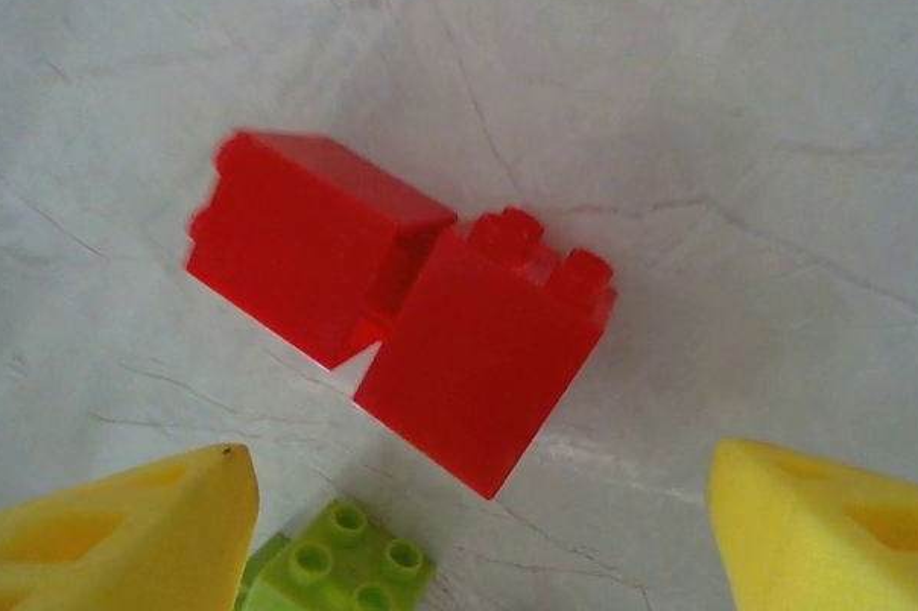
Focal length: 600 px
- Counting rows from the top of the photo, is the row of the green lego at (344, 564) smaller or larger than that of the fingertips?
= larger
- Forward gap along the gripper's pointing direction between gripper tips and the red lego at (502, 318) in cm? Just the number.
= 1.7
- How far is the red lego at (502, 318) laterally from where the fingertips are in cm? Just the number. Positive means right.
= 0.4
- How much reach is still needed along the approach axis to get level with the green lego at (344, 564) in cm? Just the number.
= 2.2
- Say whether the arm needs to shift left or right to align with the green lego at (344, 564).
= left
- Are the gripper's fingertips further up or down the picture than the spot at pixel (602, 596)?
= up
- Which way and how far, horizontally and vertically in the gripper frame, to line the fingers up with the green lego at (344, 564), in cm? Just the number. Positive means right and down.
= (-3.0, 5.2)
